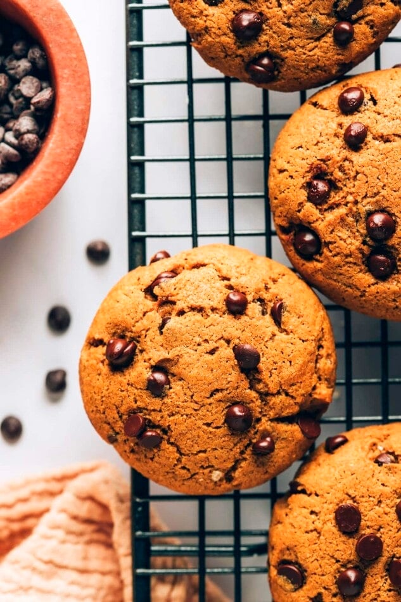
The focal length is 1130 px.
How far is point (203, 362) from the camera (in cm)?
35.6
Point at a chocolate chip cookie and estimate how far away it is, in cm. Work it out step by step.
Position in the image: (210, 368)
Edges: (84, 400), (331, 338)
Size in pixels = sqrt((331 - 84)**2 + (400 - 338)**2) = 255 px
Physical size ~ 8.1 cm
Distance from the camera = focal length * physical size / size in pixels = 1130 * 8.1 / 255 = 35.9 cm
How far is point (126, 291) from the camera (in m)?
0.365
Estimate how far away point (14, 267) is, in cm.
42.5
